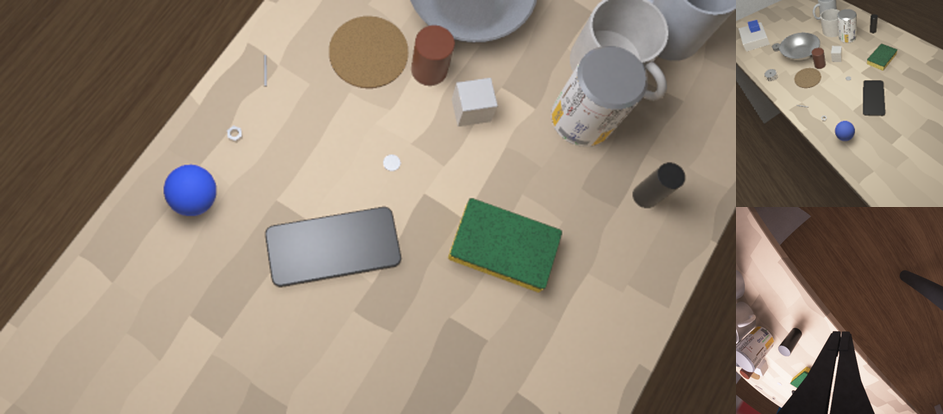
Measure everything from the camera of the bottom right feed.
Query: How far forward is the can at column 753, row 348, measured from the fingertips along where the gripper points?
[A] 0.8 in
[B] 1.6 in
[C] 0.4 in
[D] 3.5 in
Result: D
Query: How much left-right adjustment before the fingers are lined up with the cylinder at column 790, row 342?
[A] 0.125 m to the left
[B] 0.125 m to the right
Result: A
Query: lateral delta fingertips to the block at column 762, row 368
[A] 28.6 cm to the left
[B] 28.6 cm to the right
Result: A
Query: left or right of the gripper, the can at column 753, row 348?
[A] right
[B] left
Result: B
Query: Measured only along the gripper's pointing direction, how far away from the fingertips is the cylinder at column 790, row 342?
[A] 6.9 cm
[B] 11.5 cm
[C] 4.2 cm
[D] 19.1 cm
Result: B
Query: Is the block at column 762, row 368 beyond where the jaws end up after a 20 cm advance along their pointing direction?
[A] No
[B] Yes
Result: A
